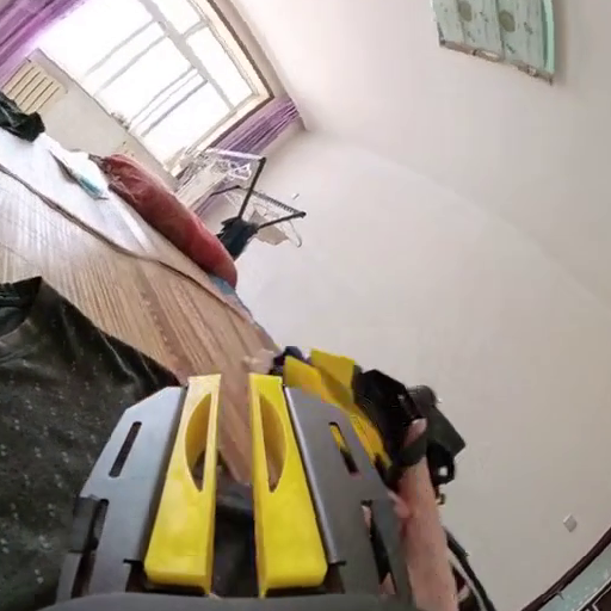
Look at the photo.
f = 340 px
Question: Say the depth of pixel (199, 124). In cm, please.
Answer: That's 339.4 cm.

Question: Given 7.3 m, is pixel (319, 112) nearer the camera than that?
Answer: Yes.

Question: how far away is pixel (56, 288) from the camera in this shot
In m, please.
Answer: It's about 0.305 m away.

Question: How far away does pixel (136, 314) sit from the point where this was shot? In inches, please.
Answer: Maybe 17.7 in.

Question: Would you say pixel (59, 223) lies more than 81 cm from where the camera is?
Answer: No.

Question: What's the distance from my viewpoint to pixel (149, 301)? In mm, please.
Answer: I'd say 519 mm.

